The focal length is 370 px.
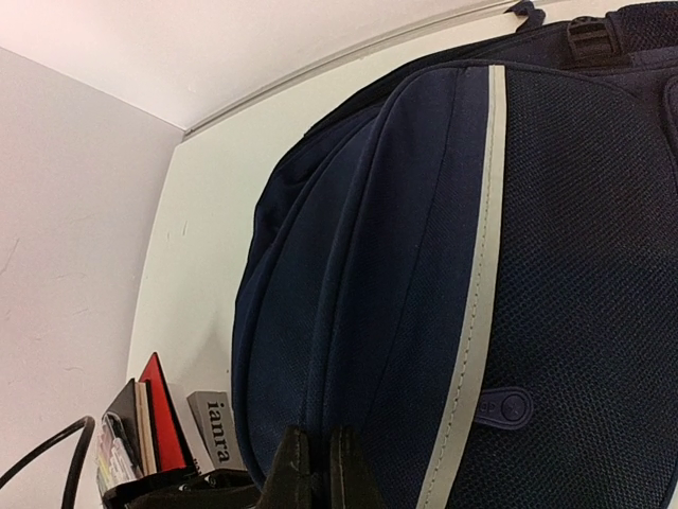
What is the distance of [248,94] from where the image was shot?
56.6 cm

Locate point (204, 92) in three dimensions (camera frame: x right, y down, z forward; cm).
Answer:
(-22.3, -28.6, 57.5)

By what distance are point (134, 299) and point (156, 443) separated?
1.424ft

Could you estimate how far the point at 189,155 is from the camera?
62.8 cm

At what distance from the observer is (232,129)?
1.755ft

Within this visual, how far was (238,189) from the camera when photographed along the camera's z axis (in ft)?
1.553

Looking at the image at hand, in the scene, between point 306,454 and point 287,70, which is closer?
point 306,454

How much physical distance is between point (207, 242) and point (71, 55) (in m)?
0.433

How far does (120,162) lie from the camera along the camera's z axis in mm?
626

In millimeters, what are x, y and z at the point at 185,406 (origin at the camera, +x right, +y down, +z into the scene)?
(-161, 167, 359)

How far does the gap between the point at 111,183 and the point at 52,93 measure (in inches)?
8.77

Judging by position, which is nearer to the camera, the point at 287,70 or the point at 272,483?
the point at 272,483

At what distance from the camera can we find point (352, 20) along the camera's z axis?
376 mm

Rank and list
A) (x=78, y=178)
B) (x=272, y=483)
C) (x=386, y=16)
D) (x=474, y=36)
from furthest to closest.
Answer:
(x=78, y=178) → (x=386, y=16) → (x=474, y=36) → (x=272, y=483)

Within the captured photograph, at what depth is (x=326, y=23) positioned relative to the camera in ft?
1.269

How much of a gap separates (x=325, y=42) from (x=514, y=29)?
24.9 centimetres

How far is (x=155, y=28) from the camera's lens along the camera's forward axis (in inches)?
16.07

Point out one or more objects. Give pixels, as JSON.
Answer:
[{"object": "bag", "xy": [424, 264]}]
